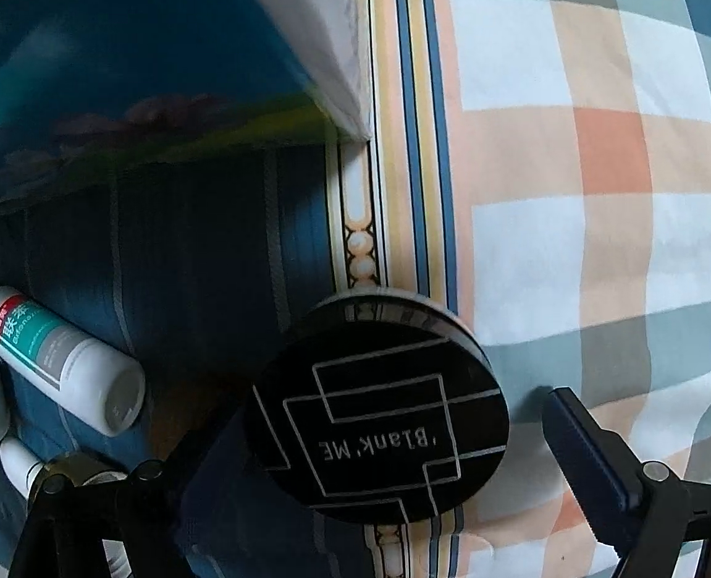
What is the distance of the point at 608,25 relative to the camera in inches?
3.39

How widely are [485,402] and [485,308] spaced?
0.030m

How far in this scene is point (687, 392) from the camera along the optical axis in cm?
10.2

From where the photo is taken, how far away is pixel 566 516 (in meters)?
0.115

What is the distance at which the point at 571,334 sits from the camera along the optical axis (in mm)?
106

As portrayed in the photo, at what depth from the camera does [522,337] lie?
0.354 feet

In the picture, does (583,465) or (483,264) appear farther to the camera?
(483,264)

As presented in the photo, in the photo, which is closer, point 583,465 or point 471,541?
point 583,465

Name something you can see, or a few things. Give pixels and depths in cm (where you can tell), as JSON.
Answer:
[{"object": "black round compact", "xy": [379, 421], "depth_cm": 9.2}, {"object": "spray bottle", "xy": [58, 360]}]

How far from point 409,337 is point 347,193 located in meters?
0.045

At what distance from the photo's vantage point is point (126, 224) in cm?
11.6

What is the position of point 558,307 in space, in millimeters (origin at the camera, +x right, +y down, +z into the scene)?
(62, 6, 105)

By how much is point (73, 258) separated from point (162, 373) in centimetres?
6.0

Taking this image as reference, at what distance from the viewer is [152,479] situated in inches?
2.76

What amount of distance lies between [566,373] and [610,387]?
0.020 metres

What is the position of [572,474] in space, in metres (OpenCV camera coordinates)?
(0.058, 0.052, 0.083)

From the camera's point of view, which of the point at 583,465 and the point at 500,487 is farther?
the point at 500,487

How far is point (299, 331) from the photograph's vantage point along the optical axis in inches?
3.83
